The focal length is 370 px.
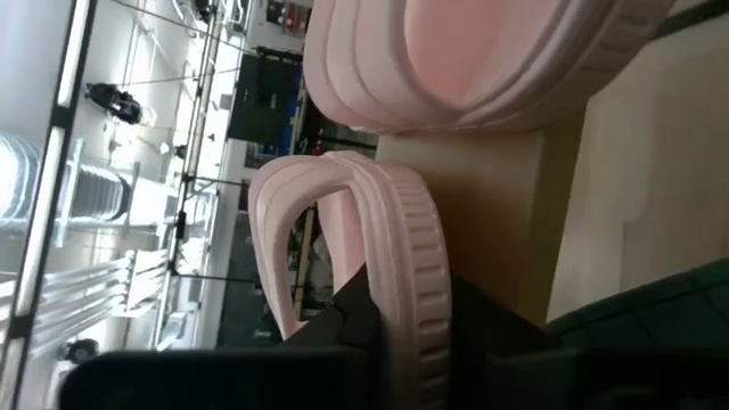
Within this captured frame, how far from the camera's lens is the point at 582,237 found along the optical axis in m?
0.267

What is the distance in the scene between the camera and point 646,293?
0.147 meters

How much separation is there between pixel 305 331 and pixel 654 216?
0.791 feet

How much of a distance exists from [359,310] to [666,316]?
0.139m

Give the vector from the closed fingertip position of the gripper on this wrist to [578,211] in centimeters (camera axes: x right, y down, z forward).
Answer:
(14.8, -1.7, 16.6)

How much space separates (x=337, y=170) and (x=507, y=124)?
43 millimetres

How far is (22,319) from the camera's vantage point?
6.953 ft

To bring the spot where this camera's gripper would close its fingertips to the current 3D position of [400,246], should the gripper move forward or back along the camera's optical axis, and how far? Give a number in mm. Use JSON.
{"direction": "back", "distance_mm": 34}

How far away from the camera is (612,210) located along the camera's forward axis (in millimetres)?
247

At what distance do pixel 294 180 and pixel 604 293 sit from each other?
0.769ft

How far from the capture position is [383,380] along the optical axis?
7.2cm

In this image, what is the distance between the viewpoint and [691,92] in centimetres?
20.9

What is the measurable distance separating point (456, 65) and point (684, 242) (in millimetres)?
198

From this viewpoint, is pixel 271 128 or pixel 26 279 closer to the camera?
pixel 26 279

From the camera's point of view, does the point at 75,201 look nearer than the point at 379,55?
No

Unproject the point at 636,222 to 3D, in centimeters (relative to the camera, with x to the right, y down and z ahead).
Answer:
(16.9, 0.9, 23.0)

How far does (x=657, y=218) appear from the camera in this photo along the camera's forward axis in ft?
0.712

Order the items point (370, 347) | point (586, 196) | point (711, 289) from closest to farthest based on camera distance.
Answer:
point (370, 347) → point (711, 289) → point (586, 196)

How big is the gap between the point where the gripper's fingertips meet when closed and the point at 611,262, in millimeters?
202

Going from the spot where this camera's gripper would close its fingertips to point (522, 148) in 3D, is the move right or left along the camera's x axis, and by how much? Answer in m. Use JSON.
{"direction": "right", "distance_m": 0.029}

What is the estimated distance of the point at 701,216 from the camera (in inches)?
7.69

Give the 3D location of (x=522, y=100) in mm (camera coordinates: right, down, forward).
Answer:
(33, -23, 78)

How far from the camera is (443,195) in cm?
10.9

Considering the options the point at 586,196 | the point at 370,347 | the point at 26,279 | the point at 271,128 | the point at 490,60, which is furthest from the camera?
the point at 271,128

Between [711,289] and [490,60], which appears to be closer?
[490,60]

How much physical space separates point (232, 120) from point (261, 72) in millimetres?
441

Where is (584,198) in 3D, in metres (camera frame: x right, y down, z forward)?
(0.160, -0.007, 0.270)
